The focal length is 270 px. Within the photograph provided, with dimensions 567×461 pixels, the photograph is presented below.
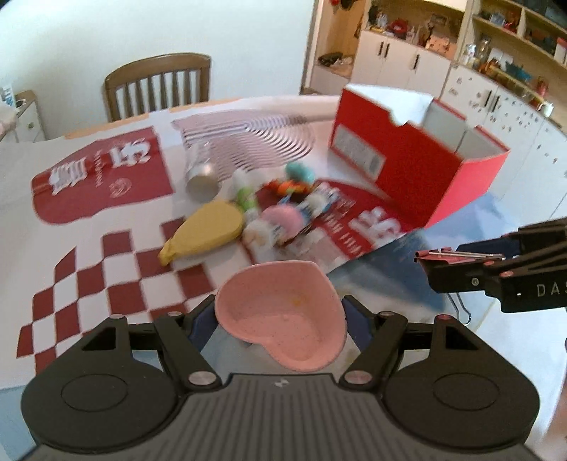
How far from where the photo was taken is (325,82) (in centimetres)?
264.2

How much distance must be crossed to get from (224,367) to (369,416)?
0.157 metres

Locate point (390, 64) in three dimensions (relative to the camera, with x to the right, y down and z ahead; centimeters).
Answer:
(98.8, -153.9, 186.0)

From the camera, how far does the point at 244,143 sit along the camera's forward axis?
0.381 meters

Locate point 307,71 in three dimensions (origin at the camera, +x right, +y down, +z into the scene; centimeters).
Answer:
(32.0, -197.5, 273.2)

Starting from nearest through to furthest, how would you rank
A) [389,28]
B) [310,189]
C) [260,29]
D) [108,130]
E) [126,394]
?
[126,394], [310,189], [108,130], [260,29], [389,28]

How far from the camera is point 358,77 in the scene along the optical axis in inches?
88.14

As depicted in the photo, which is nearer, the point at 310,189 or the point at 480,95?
the point at 310,189

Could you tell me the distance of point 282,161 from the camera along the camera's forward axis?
1.188 feet

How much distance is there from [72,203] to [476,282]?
40.7 centimetres

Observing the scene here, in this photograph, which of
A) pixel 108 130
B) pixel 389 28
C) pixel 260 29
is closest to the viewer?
pixel 108 130

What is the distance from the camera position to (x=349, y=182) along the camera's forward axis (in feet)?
1.163

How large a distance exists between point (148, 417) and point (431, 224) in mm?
359

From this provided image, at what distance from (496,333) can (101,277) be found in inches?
16.25

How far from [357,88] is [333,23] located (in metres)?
3.015

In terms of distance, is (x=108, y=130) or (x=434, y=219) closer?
(x=434, y=219)

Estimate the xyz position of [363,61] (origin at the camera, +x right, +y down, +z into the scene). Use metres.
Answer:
(0.807, -1.702, 2.092)

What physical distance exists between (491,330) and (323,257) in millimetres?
217

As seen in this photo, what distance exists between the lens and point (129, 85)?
816mm

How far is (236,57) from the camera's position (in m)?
1.008

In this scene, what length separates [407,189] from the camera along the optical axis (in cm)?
30.8

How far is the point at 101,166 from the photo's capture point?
12.17 inches

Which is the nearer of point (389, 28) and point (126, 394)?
point (126, 394)
